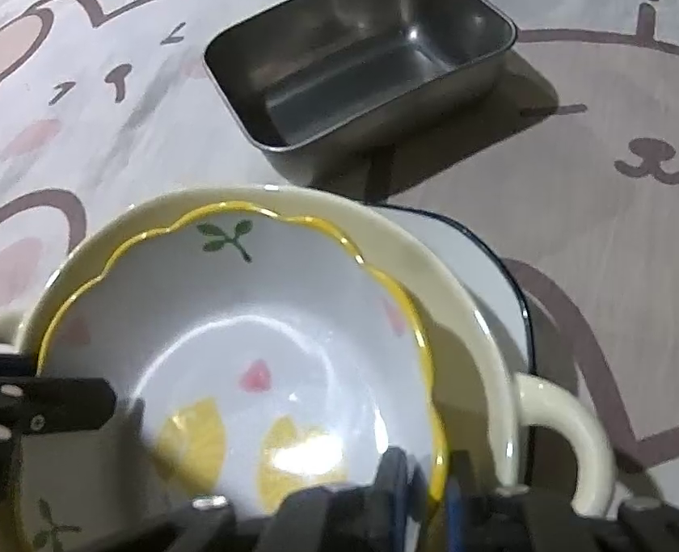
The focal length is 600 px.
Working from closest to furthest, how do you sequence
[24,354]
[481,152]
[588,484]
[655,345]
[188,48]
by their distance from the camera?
[588,484] → [24,354] → [655,345] → [481,152] → [188,48]

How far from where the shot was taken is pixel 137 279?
7.50 inches

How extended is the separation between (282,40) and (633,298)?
0.221 m

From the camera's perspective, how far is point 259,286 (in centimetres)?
18.8

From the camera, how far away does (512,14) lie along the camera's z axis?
32.8cm

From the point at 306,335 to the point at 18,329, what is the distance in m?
0.106

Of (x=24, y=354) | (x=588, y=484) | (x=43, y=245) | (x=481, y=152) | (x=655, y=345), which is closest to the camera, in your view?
(x=588, y=484)

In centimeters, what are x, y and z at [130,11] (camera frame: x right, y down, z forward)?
(-16.4, -20.1, 40.7)

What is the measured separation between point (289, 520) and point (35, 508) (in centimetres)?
12.5

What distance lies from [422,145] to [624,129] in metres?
0.103

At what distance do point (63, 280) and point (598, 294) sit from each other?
207mm

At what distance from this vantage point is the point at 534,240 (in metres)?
0.250

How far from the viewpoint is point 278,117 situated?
1.030ft

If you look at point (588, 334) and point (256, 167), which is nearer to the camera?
point (588, 334)

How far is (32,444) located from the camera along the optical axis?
6.75 inches

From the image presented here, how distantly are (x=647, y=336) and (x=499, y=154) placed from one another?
11.2cm

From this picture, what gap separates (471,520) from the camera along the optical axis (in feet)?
0.306

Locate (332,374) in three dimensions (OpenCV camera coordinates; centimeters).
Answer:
(-0.2, 2.9, 17.6)

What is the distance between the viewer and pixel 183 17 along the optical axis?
0.384 m

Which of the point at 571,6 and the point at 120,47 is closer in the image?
the point at 571,6

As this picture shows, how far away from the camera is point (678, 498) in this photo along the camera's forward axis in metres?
0.185

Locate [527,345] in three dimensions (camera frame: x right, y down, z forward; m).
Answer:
(0.059, 0.022, 0.181)

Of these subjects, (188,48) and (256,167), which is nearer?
(256,167)
